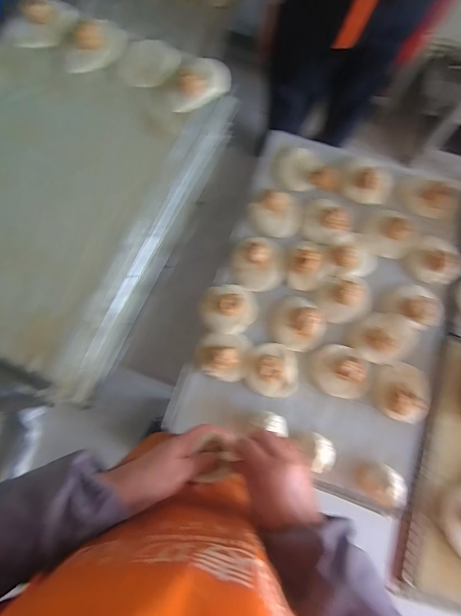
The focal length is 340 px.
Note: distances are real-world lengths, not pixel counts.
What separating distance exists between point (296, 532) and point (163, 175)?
535 mm

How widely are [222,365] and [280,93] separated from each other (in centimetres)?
98.2

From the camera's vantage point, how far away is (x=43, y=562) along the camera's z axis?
0.994 ft

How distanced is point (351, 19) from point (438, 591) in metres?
1.09

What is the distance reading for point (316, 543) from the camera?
323 millimetres

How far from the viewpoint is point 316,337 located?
22.89 inches

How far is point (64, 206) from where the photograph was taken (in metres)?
0.54

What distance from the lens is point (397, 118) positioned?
148.3 cm

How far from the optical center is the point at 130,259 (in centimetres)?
56.3

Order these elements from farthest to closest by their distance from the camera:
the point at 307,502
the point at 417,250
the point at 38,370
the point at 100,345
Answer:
1. the point at 417,250
2. the point at 100,345
3. the point at 38,370
4. the point at 307,502

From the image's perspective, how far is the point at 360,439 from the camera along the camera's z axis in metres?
0.57

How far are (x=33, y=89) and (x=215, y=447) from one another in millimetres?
649

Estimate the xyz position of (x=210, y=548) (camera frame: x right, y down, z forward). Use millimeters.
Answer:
(-17, 203, 289)

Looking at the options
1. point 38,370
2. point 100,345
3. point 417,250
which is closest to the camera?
point 38,370

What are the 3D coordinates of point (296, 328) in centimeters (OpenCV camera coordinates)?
(11.0, 3.5, 57.4)

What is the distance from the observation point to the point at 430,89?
136.8cm

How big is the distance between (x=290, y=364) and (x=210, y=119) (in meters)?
0.45

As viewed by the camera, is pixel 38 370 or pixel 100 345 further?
pixel 100 345

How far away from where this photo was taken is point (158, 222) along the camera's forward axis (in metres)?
0.58

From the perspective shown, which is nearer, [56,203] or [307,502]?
[307,502]

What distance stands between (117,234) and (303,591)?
1.628ft

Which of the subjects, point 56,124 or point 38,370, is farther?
point 56,124

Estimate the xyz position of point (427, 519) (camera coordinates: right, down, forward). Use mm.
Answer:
(304, 327, 528)
